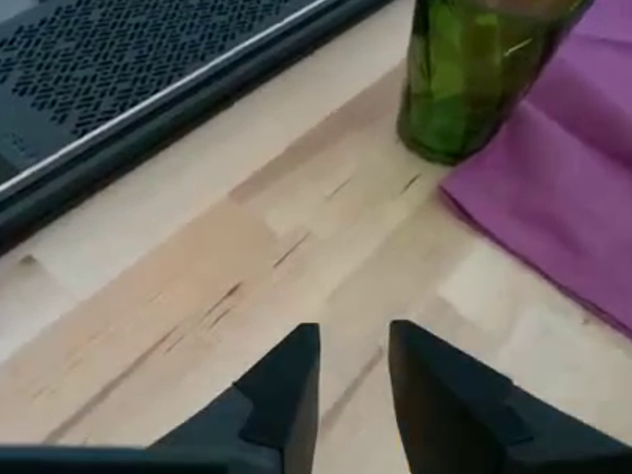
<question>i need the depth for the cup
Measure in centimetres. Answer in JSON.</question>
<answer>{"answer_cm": 26.1}</answer>
